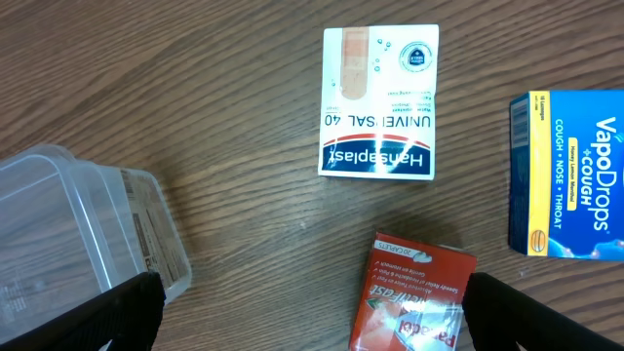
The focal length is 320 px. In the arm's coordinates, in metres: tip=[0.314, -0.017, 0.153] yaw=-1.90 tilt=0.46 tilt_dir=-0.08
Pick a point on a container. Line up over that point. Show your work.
Container: pixel (90, 233)
Spot straight below the gripper: (334, 220)
Offset right in the picture ≈ -0.135 m
Offset up in the picture ≈ 0.002 m
Picture right, in the arm's axes = (cos(yaw), sin(yaw)) = (cos(-1.90), sin(-1.90)) = (-0.323, -0.946)
Picture up, in the arm's axes = (-sin(yaw), cos(yaw)) = (0.946, -0.323)
Move = offset right * picture right + offset up * picture up = -0.135 * (-0.323, -0.946) + 0.002 * (0.946, -0.323) = (0.045, 0.127) m
Target = tip + move = (0.314, -0.017) + (0.045, 0.127) = (0.359, 0.110) m
Length of the move = sqrt(0.045^2 + 0.127^2) = 0.135 m
Lined up to begin with (within 0.02 m)? 0.135 >= 0.02, so no
